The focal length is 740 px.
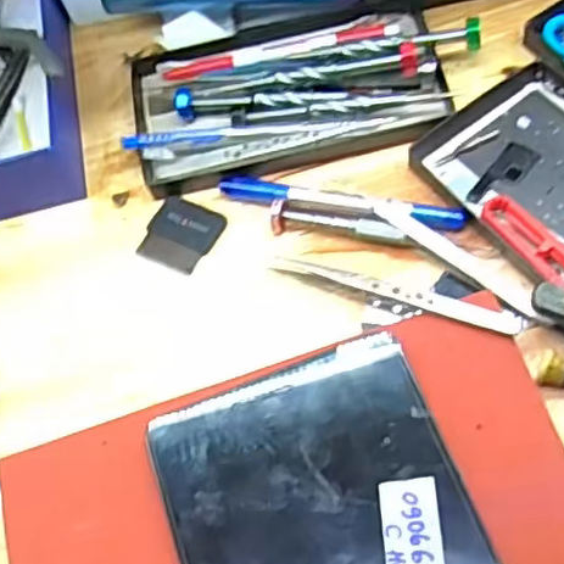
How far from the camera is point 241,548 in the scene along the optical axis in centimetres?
30.8

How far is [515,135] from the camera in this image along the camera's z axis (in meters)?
0.40

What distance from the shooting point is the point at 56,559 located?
0.33 metres

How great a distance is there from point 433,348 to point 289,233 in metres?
0.10

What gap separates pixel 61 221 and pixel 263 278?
0.12 metres

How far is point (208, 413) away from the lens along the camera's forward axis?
13.43 inches

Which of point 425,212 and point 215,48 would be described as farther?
point 215,48

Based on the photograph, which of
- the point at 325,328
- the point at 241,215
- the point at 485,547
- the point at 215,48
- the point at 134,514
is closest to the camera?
the point at 485,547

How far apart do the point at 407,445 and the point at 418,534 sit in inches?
1.53

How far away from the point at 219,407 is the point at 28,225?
16.9 centimetres

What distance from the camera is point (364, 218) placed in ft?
1.27

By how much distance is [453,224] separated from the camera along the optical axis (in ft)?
1.24

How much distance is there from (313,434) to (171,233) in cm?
14.8

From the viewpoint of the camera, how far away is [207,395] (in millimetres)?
358

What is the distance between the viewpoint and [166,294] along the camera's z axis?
1.314 ft

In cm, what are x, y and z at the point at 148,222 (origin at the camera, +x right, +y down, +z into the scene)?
(-7.2, -3.2, 42.2)

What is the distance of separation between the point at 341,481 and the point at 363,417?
3.0cm

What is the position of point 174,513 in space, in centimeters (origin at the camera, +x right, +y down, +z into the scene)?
(-4.6, 10.0, 32.1)

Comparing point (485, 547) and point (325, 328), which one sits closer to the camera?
point (485, 547)

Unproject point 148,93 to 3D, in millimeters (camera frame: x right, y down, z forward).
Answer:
(-78, -110, 465)

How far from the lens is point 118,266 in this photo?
41.2 cm

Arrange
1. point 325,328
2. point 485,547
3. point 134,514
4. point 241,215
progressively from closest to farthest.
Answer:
point 485,547, point 134,514, point 325,328, point 241,215

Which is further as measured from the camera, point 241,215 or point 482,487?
point 241,215
